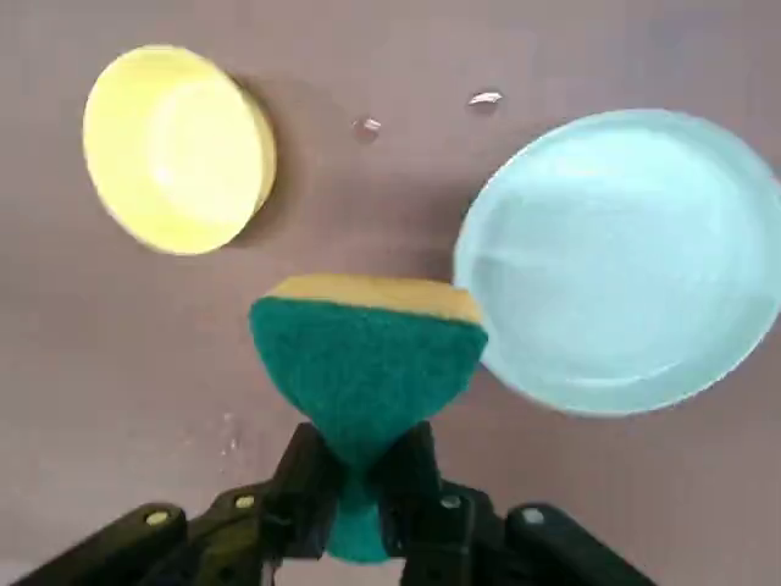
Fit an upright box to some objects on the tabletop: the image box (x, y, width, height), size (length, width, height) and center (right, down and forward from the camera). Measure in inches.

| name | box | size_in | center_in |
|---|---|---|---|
| yellow cup | [83, 45, 193, 209] | [4.6, 4.5, 1.8] | [-5.0, -3.5, 11.9] |

